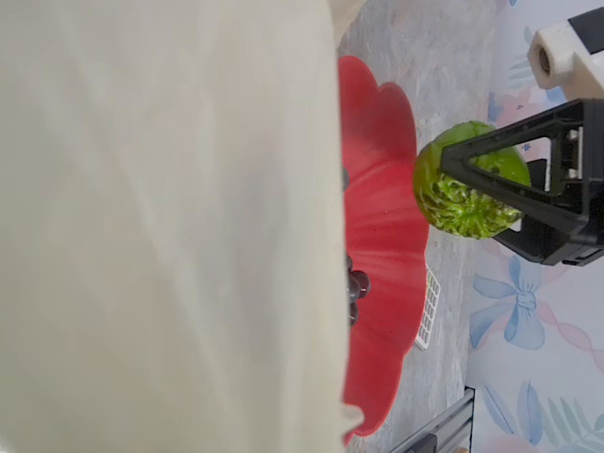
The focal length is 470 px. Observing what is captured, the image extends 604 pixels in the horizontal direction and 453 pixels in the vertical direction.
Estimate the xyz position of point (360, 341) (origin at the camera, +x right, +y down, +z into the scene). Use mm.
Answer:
(49, 90, 396)

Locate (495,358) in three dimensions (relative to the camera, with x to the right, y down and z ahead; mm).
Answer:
(325, 207, 782)

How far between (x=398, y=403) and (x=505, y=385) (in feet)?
1.116

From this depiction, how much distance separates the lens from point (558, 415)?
723 mm

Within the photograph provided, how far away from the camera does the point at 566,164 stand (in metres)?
0.246

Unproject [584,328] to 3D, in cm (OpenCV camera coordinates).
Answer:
(43.5, 14.5, 70.9)

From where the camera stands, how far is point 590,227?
0.252m

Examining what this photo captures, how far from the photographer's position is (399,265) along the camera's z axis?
41.9 centimetres

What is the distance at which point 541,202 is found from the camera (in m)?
0.248

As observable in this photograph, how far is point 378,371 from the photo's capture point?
38.6cm

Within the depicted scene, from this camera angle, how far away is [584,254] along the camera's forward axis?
27.6 centimetres

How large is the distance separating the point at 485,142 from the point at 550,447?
25.61 inches

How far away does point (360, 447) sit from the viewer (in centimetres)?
45.8

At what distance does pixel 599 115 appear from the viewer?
238 mm
